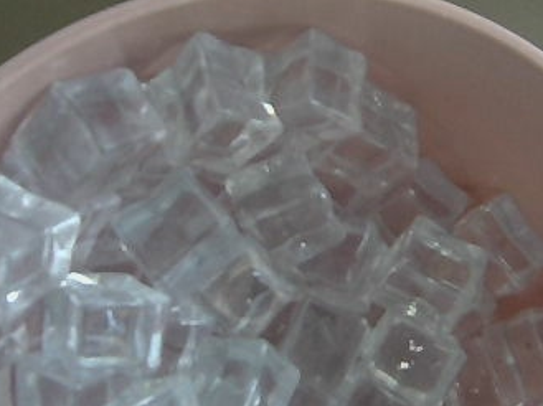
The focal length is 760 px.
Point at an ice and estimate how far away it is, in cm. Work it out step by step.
Pixel: (497, 228)
Opposite edges: (473, 209), (529, 281)
Span in pixels = √((529 - 473)² + (281 - 209)²) = 91 px
True span ≈ 2.7 cm
Depth = focal length · true span / span in pixels = 760 · 2.7 / 91 = 22.5 cm
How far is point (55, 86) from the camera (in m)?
0.159
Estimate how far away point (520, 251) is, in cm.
22.5
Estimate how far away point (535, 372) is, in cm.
22.2
